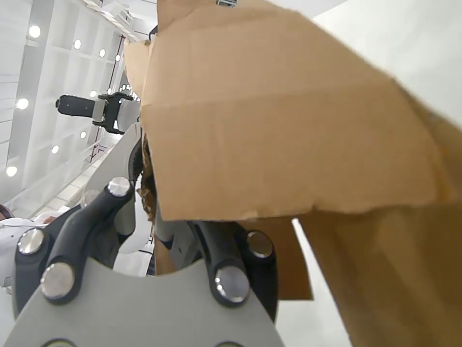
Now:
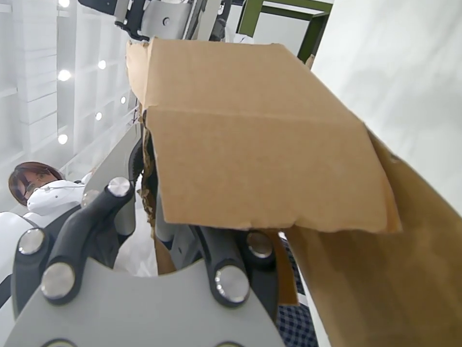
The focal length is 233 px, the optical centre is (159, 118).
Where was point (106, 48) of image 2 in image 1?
[72, 82]
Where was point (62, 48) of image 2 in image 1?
[25, 76]
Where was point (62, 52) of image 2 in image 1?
[24, 80]
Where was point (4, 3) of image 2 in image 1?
out of view
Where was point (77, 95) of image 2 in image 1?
[34, 126]
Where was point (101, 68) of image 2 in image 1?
hidden
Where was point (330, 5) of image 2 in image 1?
hidden
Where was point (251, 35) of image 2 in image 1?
hidden
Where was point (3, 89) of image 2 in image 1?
out of view
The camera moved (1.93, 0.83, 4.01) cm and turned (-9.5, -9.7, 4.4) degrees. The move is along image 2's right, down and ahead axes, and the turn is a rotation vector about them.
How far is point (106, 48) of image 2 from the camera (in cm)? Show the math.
In image 1: (72, 82)
Lens distortion: small
Corrected for the turn = (72, 82) rotated by (9.5, 9.7, -4.4) degrees = (108, 49)
Shift in x = 108 − 106 = 2 px, too small to triangulate
Depth ≈ 554.4 cm
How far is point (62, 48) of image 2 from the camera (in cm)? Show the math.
In image 1: (25, 76)
Lens distortion: small
Corrected for the turn = (25, 76) rotated by (9.5, 9.7, -4.4) degrees = (65, 48)
Shift in x = 65 − 62 = 3 px, too small to triangulate
Depth ≈ 457.7 cm
